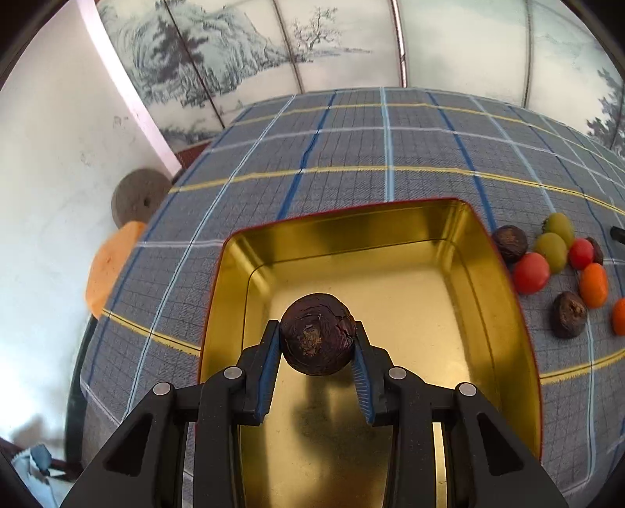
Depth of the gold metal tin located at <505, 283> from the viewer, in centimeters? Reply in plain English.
The camera sees the gold metal tin located at <505, 283> at a depth of 10.4 cm.
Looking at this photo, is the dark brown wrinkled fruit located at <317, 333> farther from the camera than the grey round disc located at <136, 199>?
no
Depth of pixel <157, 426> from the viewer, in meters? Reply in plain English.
The estimated depth of pixel <157, 426> from the camera is 0.046 m.
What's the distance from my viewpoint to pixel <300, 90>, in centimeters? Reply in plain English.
The distance between the lens and pixel <300, 90> is 89.5 cm.
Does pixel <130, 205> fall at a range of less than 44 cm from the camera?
no
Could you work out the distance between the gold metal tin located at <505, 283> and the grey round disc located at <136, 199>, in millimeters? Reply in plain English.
Measured point to point, the gold metal tin located at <505, 283> and the grey round disc located at <136, 199> are 1600 mm apart.
